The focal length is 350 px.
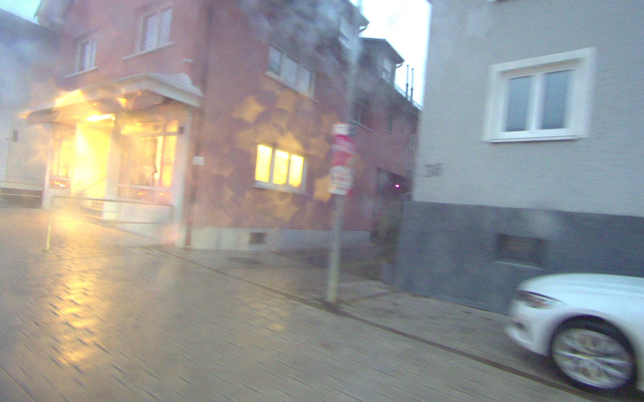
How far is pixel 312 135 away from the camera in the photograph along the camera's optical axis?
12.3 metres

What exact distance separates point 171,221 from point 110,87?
10.9 feet

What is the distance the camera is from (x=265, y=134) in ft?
34.3

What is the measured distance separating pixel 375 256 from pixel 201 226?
6773 mm

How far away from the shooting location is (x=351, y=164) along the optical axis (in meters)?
5.29

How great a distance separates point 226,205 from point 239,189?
61cm

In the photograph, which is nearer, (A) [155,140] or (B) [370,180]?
(A) [155,140]

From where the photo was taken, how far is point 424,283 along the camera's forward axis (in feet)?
21.0

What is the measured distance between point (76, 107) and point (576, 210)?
12.2 metres

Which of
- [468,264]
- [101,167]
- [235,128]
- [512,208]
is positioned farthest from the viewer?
[101,167]

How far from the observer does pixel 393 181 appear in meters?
20.2

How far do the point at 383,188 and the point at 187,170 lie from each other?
12.9 m

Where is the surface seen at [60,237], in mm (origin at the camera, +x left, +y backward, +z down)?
(5755, -7809, 787)

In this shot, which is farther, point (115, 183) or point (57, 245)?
point (115, 183)

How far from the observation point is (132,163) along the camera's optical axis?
9824mm

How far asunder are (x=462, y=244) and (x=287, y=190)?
6723mm

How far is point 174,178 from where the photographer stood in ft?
28.0

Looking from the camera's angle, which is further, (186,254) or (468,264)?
(186,254)

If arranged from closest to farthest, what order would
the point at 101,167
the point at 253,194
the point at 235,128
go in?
the point at 235,128, the point at 253,194, the point at 101,167

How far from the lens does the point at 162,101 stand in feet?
26.0

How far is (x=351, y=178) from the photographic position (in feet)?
17.7

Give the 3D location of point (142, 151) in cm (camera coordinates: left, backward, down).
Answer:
(492, -976, -131)

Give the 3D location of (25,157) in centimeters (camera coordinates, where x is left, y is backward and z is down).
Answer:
(1330, -1609, -188)
